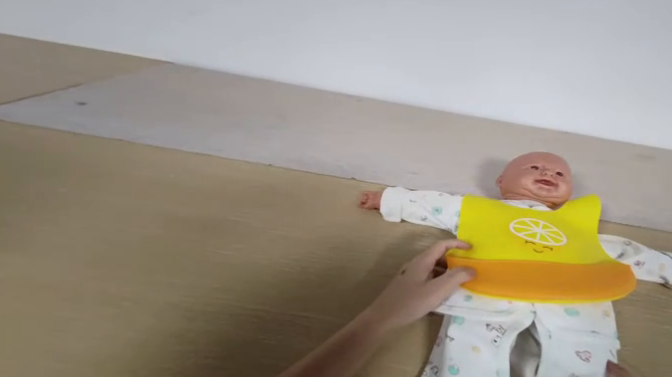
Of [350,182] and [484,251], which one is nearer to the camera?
[484,251]

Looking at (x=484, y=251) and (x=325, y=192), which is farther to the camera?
(x=325, y=192)

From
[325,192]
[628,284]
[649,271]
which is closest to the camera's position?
[628,284]

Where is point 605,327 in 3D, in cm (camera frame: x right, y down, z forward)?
(24.3, 18.1, 22.4)

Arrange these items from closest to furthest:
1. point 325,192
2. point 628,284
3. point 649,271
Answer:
point 628,284 < point 649,271 < point 325,192

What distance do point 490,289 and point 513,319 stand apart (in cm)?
4.2

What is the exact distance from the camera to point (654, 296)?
0.927 ft

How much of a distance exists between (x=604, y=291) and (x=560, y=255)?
6.5cm

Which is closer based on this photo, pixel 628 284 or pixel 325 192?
pixel 628 284

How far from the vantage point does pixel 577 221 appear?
1.067ft

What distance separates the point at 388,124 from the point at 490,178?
289 mm

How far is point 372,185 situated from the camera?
0.539 metres

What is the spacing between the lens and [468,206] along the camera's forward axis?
40.1cm

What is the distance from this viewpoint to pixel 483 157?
583mm

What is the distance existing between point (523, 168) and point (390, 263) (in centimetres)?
25.7

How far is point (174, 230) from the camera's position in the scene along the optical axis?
0.512 metres

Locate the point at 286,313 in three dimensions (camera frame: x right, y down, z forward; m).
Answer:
(-0.049, 0.177, 0.383)

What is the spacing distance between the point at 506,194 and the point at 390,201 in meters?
0.176

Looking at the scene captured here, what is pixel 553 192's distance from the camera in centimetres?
35.7

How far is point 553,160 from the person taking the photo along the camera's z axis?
38.6 centimetres

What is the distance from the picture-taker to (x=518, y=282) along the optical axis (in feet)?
0.906

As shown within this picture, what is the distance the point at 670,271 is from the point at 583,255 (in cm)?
16.2

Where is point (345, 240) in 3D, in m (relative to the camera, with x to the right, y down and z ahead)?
(0.012, 0.093, 0.455)
